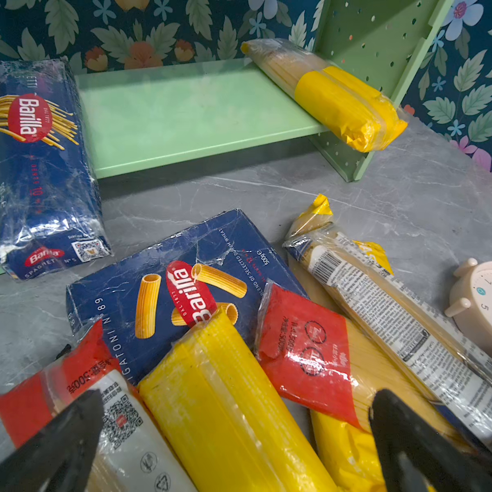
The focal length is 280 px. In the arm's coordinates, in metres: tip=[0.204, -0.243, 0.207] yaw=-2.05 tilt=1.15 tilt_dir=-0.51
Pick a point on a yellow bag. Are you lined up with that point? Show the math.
Yellow bag: at (341, 101)
Where the gripper would land if it went straight down: (222, 450)
Error right in the picture: about 0.121 m
Error up in the picture: about 0.288 m
Picture right, in the arm's axes = (cos(yaw), sin(yaw)) = (cos(-2.05), sin(-2.05)) = (-0.461, -0.887)
Picture up, in the arm's axes = (-sin(yaw), cos(yaw)) = (0.887, -0.461)
Move = error right * picture right + error up * picture up = 0.121 * (-0.461, -0.887) + 0.288 * (0.887, -0.461) = (0.200, -0.240) m
New position = tip + move = (0.204, -0.243) + (0.200, -0.240) = (0.404, -0.483) m
Distance to move = sqrt(0.200^2 + (-0.240)^2) = 0.312 m
Lined up (within 0.02 m)? 0.312 >= 0.02, so no
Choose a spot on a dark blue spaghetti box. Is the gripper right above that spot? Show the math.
Dark blue spaghetti box: at (48, 207)
Where the gripper would land if it went straight down: (222, 450)
Error right in the picture: about -0.121 m
Error up in the picture: about 0.116 m
Picture right, in the arm's axes = (cos(yaw), sin(yaw)) = (cos(-2.05), sin(-2.05)) = (-0.461, -0.887)
Picture up, in the arm's axes = (-sin(yaw), cos(yaw)) = (0.887, -0.461)
Move = error right * picture right + error up * picture up = -0.121 * (-0.461, -0.887) + 0.116 * (0.887, -0.461) = (0.159, 0.054) m
New position = tip + move = (0.204, -0.243) + (0.159, 0.054) = (0.363, -0.189) m
Distance to move = sqrt(0.159^2 + 0.054^2) = 0.168 m
Lined up (within 0.02 m)? 0.168 >= 0.02, so no
